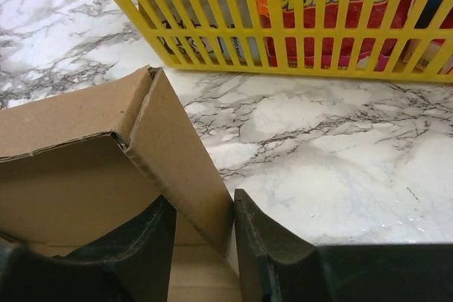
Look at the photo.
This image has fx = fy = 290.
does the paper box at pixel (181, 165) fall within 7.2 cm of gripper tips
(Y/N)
Y
